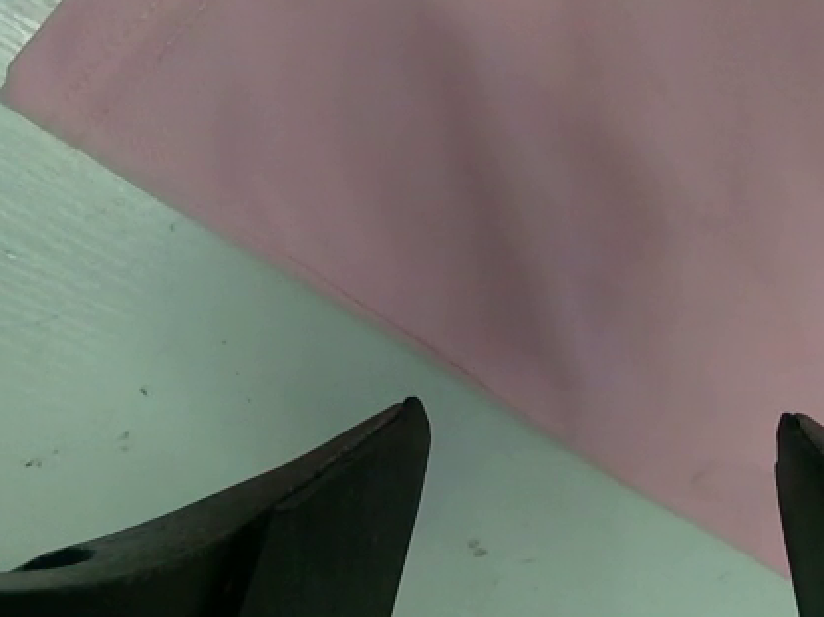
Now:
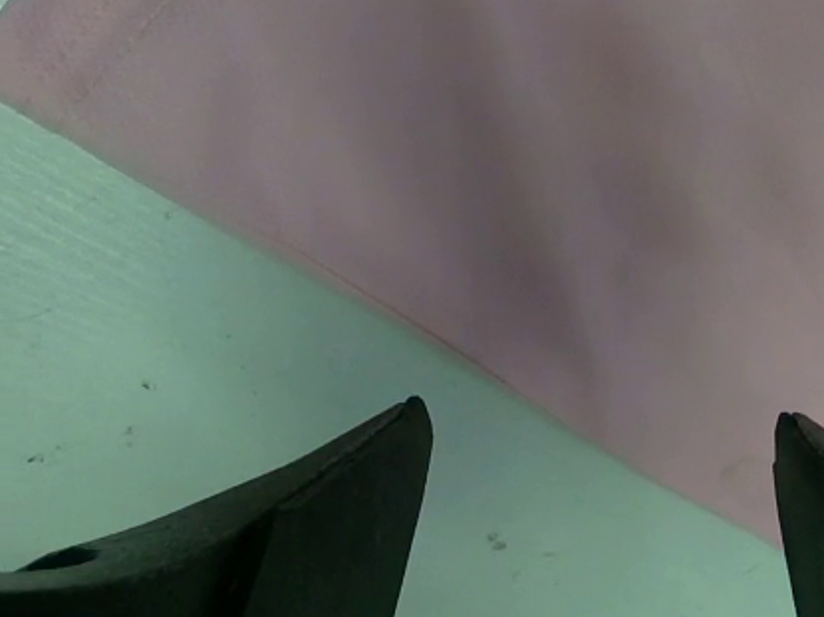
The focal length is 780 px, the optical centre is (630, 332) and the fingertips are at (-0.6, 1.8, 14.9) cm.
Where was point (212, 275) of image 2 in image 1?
[212, 283]
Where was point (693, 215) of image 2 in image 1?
[662, 231]
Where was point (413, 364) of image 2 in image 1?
[402, 372]
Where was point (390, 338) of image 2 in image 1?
[380, 346]
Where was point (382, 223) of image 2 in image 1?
[373, 236]
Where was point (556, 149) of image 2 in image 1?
[535, 171]
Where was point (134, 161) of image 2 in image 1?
[144, 175]
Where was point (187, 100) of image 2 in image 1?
[198, 119]
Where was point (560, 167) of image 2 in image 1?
[539, 187]
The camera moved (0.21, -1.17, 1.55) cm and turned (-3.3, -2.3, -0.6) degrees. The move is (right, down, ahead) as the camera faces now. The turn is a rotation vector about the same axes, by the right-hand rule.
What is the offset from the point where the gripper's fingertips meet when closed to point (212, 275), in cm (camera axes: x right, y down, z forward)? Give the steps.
Same point in image 1: (212, 283)
Lens distortion: small
With the camera's turn undone = (212, 283) rotated by (3.3, 2.3, 0.6) degrees = (250, 235)
Parallax in y = 235 − 275 = -40 px
Pixels from centre = 235 − 332 = -97 px
Depth = (focal length × move down − pixels from centre × move ahead) ÷ parallax = (780 × (-1.17) − (-97) × 1.55) ÷ (-40) = (-912.6 − (-150.35)) ÷ (-40) = -762.25 ÷ (-40) = 19.1 cm
Right of the camera = (x − centre x) × depth ÷ focal length = (212 − 630) × 19.1 ÷ 780 = -10.2 cm
Down from the camera = (y − centre y) × depth ÷ focal length = (275 − 332) × 19.1 ÷ 780 = -1.4 cm
Offset = (right, down, depth) − fingertips = (-10.2, -1.4, 19.1) − (-0.6, 1.8, 14.9) = (-9.6, -3.2, 4.2) cm
Between the fingers? no
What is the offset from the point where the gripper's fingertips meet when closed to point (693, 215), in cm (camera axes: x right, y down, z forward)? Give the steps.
Same point in image 1: (662, 231)
Lens distortion: small
With the camera's turn undone = (662, 231) rotated by (3.3, 2.3, 0.6) degrees = (695, 185)
Parallax in y = 185 − 215 = -30 px
Pixels from centre = 185 − 332 = -147 px
Depth = (focal length × move down − pixels from centre × move ahead) ÷ parallax = (780 × (-1.17) − (-147) × 1.55) ÷ (-30) = (-912.6 − (-227.85)) ÷ (-30) = -684.75 ÷ (-30) = 22.8 cm
Right of the camera = (x − centre x) × depth ÷ focal length = (693 − 630) × 22.8 ÷ 780 = 1.8 cm
Down from the camera = (y − centre y) × depth ÷ focal length = (215 − 332) × 22.8 ÷ 780 = -3.4 cm
Offset = (right, down, depth) − fingertips = (1.8, -3.4, 22.8) − (-0.6, 1.8, 14.9) = (2.4, -5.2, 7.9) cm
Between the fingers? no
